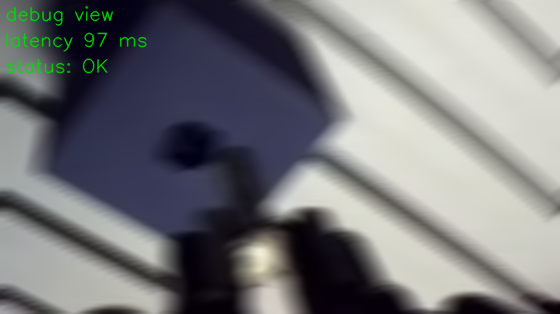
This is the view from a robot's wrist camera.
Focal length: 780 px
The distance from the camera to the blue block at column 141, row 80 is twenty-four centimetres.
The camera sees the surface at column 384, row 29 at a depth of thirty-three centimetres.
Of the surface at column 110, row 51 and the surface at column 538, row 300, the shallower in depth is the surface at column 110, row 51.
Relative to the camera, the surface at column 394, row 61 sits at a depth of thirty-four centimetres.
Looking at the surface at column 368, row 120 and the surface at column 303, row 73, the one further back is the surface at column 368, row 120.
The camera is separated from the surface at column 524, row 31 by thirty-five centimetres.
